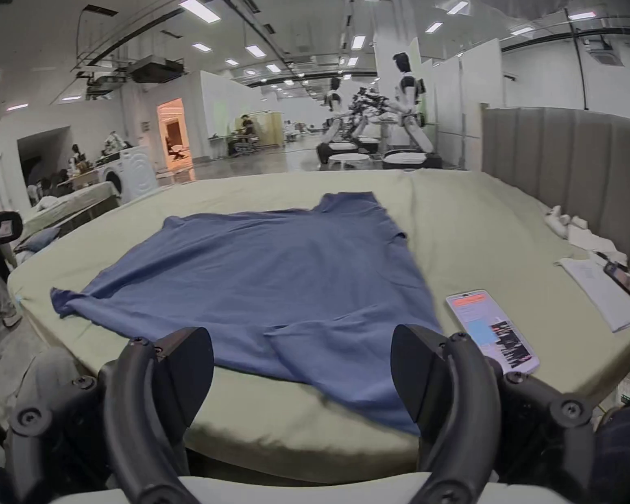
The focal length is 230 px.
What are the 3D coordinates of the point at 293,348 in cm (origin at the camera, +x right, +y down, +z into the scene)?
(-2.1, 9.8, 22.3)

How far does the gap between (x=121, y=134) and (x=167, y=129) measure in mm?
1739

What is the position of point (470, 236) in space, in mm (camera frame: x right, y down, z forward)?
(338, -26, 431)

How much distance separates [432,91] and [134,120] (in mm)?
8439

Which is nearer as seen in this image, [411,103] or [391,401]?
[391,401]

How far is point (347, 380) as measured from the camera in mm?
195

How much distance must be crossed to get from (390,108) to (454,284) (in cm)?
249.9

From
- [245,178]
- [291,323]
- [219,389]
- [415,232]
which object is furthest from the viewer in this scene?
[245,178]

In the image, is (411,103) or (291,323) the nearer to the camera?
(291,323)

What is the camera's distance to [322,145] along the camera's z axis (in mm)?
3816

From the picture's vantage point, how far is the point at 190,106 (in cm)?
574.2

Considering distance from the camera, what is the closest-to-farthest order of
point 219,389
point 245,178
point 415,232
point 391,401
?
point 391,401 → point 219,389 → point 415,232 → point 245,178

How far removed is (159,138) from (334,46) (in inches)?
283.19

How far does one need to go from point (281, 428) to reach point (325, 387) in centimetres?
5.5

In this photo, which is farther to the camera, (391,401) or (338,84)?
(338,84)

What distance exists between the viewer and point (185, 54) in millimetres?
5598

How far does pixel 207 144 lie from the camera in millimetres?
6413

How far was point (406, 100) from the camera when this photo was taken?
201.6 centimetres

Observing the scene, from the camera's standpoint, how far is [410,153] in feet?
7.796

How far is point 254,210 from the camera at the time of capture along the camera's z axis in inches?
26.12

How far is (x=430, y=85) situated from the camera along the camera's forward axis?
10.796 feet

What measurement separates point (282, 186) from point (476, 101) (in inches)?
120.74

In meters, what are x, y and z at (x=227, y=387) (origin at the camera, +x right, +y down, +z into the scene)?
(-0.085, 0.139, 0.200)
